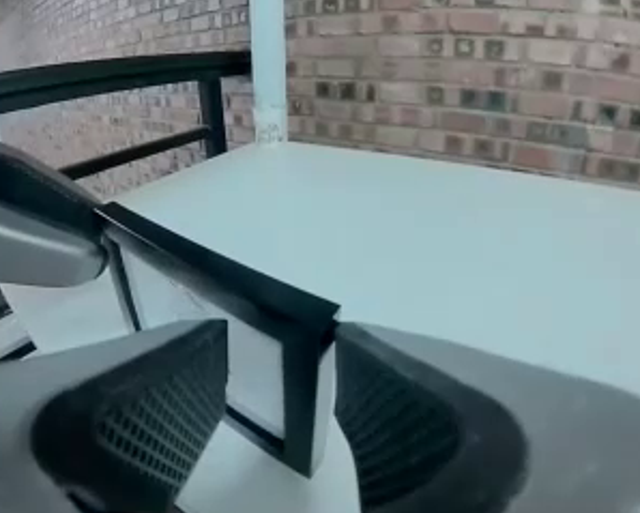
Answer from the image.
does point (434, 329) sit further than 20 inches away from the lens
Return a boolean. false
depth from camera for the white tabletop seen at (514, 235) 14.5 inches
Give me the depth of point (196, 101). 42.6 inches
